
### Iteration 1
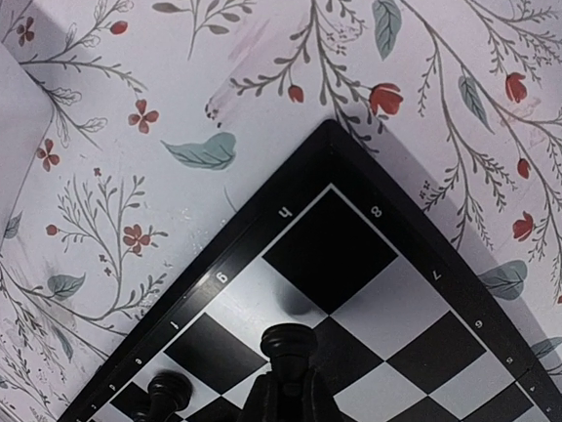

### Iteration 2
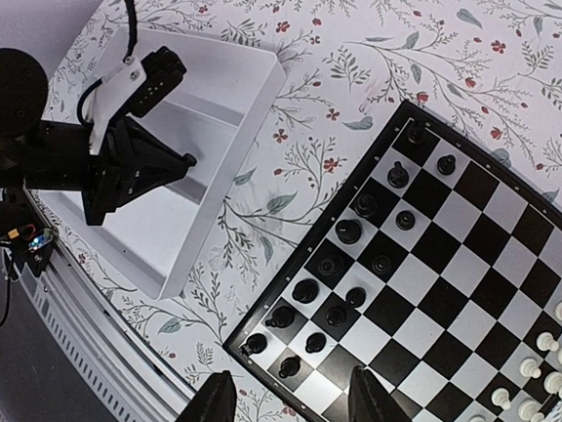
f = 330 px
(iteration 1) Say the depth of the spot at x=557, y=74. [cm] 9.2 centimeters.

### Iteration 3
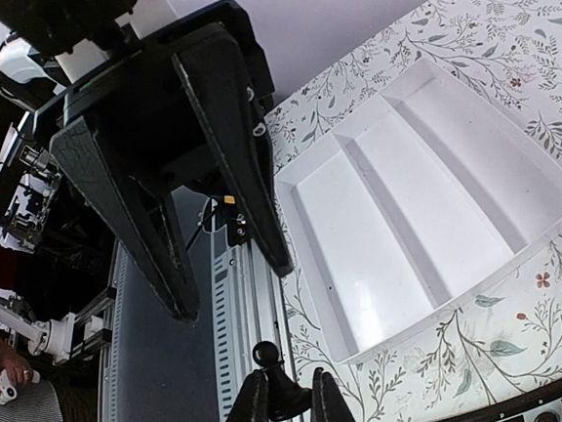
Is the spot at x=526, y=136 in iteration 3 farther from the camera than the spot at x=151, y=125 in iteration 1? Yes.
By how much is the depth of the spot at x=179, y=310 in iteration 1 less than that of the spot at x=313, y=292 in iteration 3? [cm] 23.4 centimeters.
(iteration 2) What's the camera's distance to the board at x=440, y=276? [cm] 24.1 centimeters.
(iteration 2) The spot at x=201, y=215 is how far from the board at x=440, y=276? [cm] 21.6 centimeters.
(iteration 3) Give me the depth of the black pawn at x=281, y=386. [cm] 8.5 centimeters.
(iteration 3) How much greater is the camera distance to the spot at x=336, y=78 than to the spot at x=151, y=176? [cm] 38.2 centimeters.
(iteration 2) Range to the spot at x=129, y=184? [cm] 25.2 centimeters.
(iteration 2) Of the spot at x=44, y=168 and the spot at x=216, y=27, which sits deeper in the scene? The spot at x=216, y=27.
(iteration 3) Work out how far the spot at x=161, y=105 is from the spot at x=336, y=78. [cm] 46.4 centimeters.
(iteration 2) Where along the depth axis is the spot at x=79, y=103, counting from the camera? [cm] 22.9 centimeters.
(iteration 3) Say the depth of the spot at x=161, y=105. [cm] 11.6 centimeters.
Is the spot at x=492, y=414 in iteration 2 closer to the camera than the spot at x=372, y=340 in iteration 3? Yes.
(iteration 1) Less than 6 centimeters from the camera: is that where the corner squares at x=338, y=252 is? No.
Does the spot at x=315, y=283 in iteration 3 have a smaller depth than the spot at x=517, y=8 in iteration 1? No.
